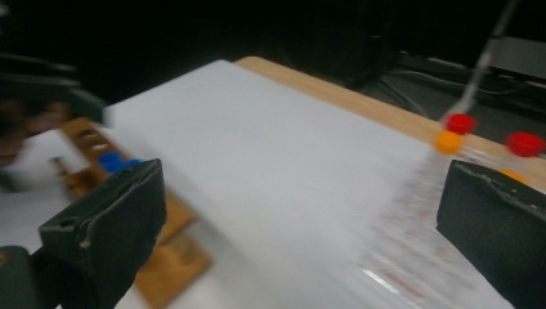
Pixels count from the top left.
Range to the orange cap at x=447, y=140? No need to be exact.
Approximately 24 centimeters.
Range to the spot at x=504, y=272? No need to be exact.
Approximately 7 centimeters.
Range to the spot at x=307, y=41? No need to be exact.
Approximately 159 centimeters.
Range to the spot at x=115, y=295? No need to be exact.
Approximately 6 centimeters.
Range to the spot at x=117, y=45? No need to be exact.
Approximately 97 centimeters.
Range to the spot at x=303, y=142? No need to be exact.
Approximately 43 centimeters.
